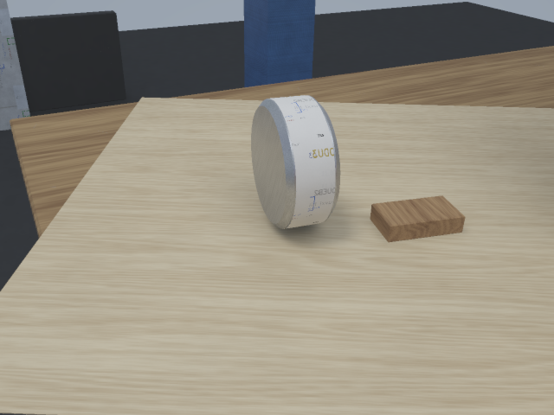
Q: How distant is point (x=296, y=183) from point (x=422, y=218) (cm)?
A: 9 cm
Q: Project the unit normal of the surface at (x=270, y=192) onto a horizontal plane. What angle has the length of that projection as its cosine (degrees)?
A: 0 deg
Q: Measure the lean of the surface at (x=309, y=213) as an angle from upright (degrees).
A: 24 deg
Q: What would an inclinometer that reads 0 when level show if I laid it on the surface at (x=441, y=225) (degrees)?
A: 90 deg
